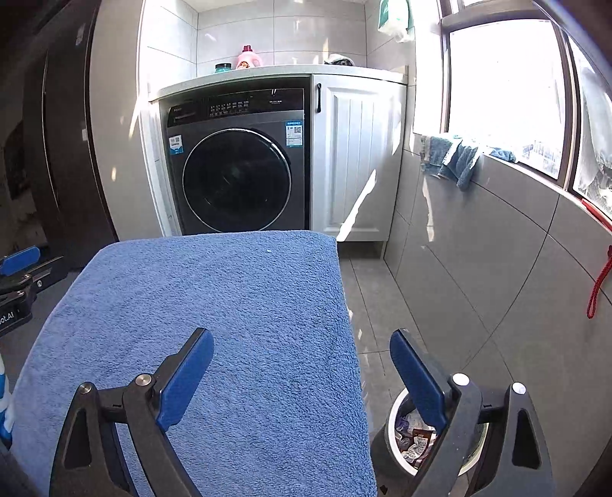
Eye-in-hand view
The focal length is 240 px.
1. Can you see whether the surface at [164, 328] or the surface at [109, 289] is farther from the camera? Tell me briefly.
The surface at [109, 289], by depth.
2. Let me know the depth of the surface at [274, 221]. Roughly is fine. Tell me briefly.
Around 1016 millimeters.
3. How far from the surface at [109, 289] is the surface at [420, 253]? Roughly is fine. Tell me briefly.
I'd say 967 millimeters.
